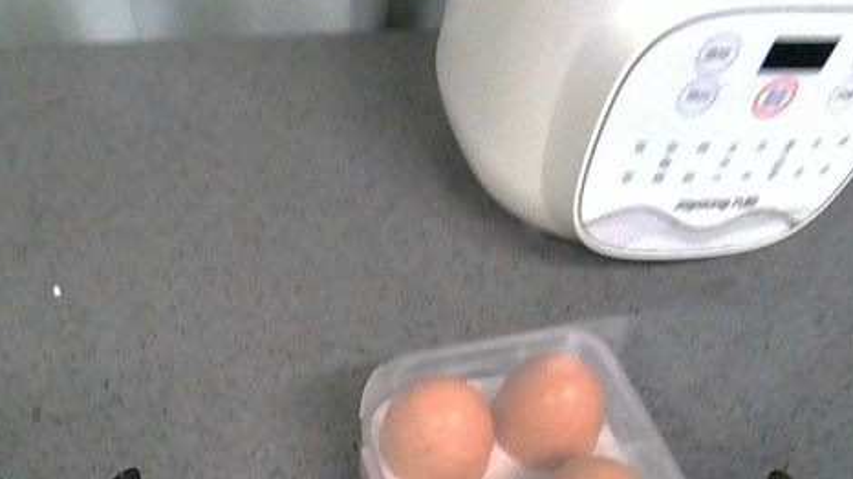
would the egg at (551, 403) be more than 2cm across
True or false? True.
What's the depth to the egg at (551, 403)? No need to be exact. 26cm.
